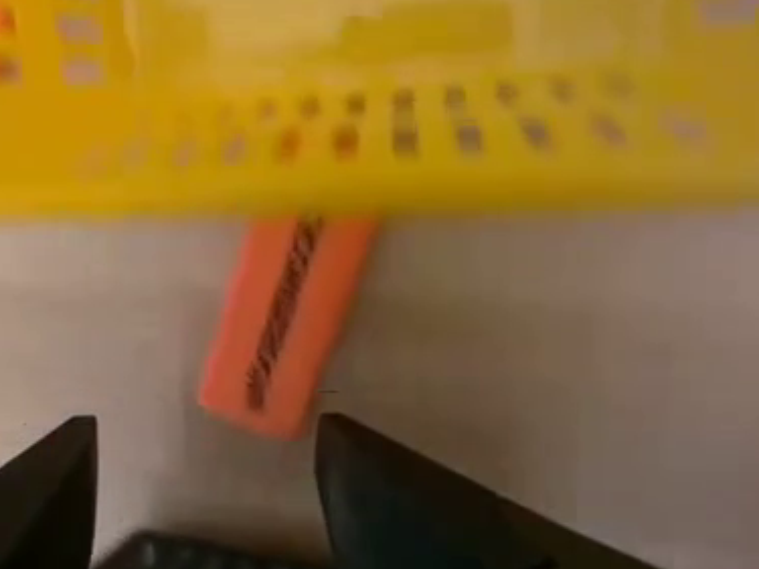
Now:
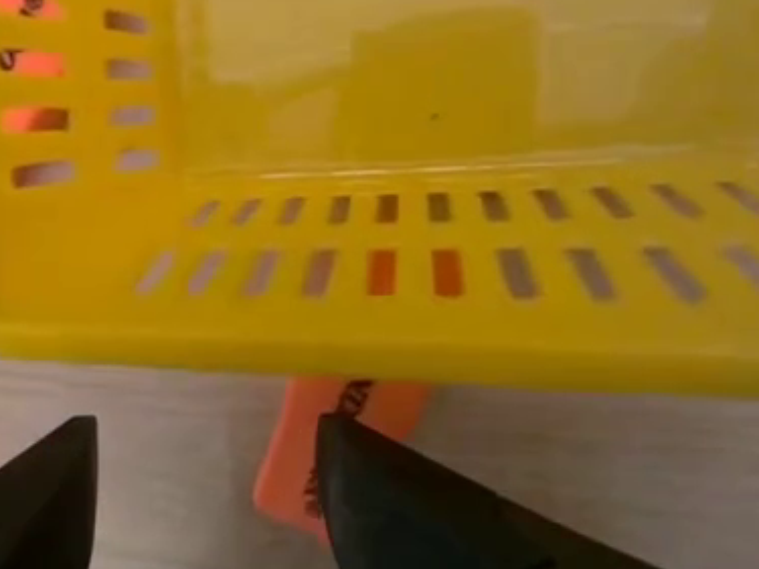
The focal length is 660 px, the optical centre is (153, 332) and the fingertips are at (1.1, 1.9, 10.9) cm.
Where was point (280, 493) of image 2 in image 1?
[223, 390]
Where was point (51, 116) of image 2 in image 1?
out of view
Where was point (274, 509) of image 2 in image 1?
[218, 406]
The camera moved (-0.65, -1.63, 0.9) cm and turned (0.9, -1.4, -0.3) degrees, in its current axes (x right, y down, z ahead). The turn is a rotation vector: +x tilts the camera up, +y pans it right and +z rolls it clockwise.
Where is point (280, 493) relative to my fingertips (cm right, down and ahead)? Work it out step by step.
Match in image 1: (223, 390)
Lens distortion: small
Corrected for the turn = (223, 390) rotated by (-0.9, 1.4, 0.3) degrees = (239, 401)
Disparity in y = 401 - 493 = -92 px
Pixels from centre = 401 - 332 = 69 px
Depth = (focal length * move down - pixels from centre * move ahead) / disparity = (660 * (-1.63) - 69 * 0.9) / (-92) = (-1075.8 - 62.1) / (-92) = -1137.9 / (-92) = 12.4 cm
Right of the camera = (x - centre x) * depth / focal length = (280 - 153) * 12.4 / 660 = 2.4 cm
Down from the camera = (y - centre y) * depth / focal length = (493 - 332) * 12.4 / 660 = 3.0 cm
From the fingertips = (right, down, depth) - fingertips = (2.4, 3.0, 12.4) - (1.1, 1.9, 10.9) = (1.3, 1.1, 1.5) cm
Would closing now pinch that exact spot? maybe
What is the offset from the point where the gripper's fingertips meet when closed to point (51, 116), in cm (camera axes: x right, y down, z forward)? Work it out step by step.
Match in image 1: out of view, so can't triangulate
Depth: about 8.9 cm
Right of the camera = (x - centre x) * depth / focal length = (51 - 153) * 8.9 / 660 = -1.4 cm
Down from the camera = (y - centre y) * depth / focal length = (116 - 332) * 8.9 / 660 = -2.9 cm
From the fingertips = (right, down, depth) - fingertips = (-1.4, -2.9, 8.9) - (1.1, 1.9, 10.9) = (-2.5, -4.8, -2.0) cm
Would closing now pinch that exact spot? no
